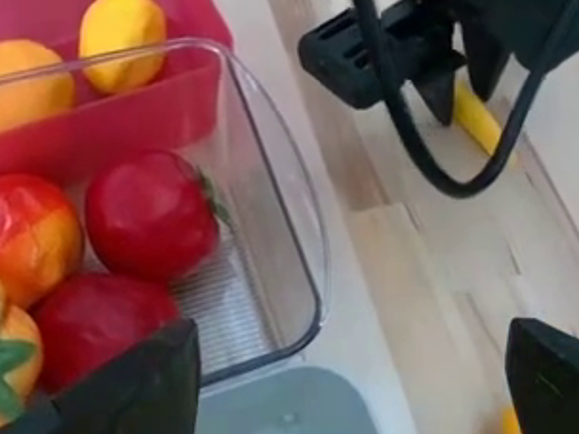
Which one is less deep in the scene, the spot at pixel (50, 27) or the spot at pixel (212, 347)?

The spot at pixel (212, 347)

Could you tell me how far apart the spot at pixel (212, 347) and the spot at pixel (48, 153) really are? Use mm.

Approximately 131 mm

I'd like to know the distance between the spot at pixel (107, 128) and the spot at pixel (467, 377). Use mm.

Approximately 228 mm

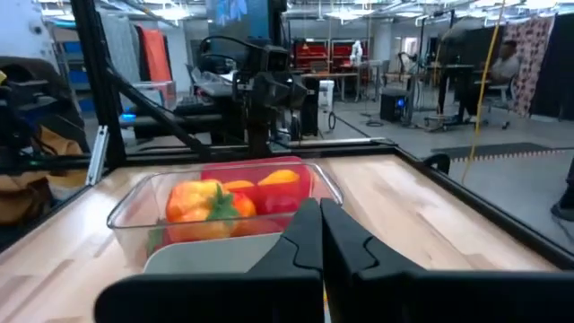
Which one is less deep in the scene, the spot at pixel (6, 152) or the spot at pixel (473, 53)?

The spot at pixel (6, 152)

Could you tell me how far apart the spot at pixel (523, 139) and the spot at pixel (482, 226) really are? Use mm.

Approximately 4602 mm

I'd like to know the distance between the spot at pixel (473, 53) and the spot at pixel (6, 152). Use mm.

Approximately 5247 mm

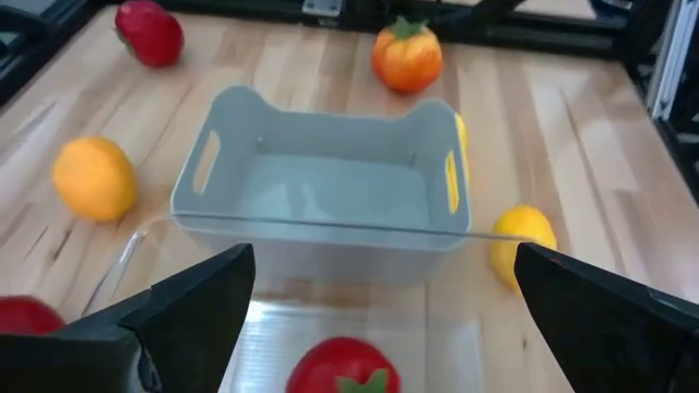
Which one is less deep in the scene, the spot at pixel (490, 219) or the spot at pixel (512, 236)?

The spot at pixel (512, 236)

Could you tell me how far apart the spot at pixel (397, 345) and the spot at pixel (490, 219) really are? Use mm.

Approximately 145 mm

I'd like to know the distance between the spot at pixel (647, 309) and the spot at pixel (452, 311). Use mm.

Approximately 222 mm

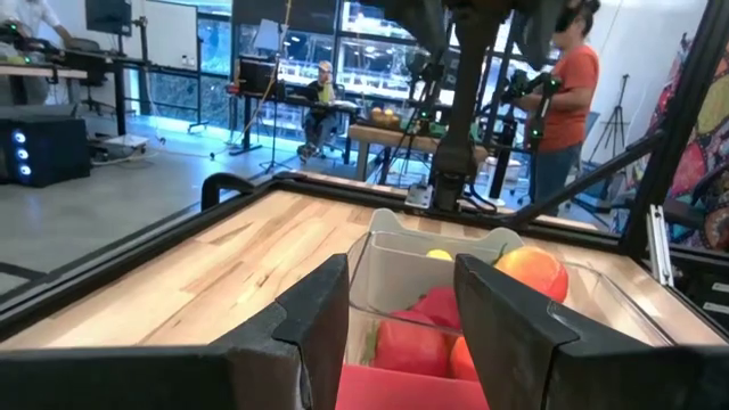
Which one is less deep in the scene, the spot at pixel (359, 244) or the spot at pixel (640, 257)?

The spot at pixel (359, 244)

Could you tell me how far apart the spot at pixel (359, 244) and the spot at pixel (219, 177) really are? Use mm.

Approximately 453 mm

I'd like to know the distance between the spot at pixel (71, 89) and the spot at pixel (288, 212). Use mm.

Approximately 3559 mm

